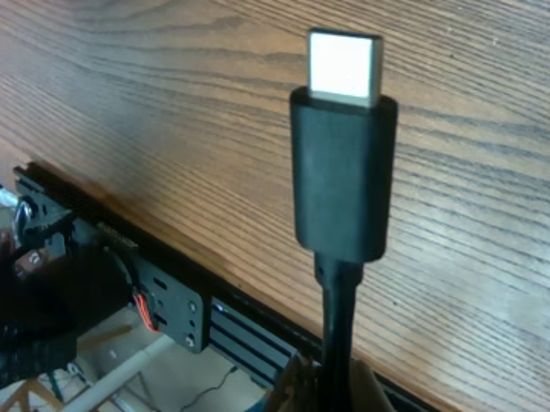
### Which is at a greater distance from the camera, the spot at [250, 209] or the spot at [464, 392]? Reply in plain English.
Of the spot at [250, 209] and the spot at [464, 392], the more distant from the viewpoint is the spot at [250, 209].

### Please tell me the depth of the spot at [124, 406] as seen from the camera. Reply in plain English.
The range from the camera to the spot at [124, 406] is 252.4 centimeters.

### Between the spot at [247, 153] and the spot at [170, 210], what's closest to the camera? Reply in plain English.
Comparing how far the spot at [247, 153] and the spot at [170, 210] are from the camera, the nearer is the spot at [247, 153].

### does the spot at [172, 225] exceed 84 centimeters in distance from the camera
No

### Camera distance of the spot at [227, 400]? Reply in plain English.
The camera is separated from the spot at [227, 400] by 195.0 centimeters.

